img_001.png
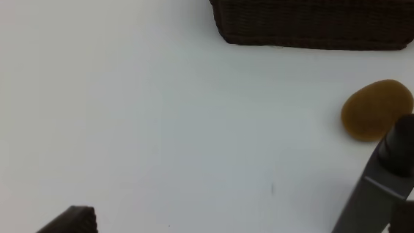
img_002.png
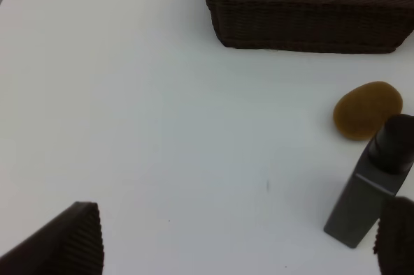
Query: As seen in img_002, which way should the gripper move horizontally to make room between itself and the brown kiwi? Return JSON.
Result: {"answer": "left"}
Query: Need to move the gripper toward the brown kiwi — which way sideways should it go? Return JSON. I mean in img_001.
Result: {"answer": "right"}
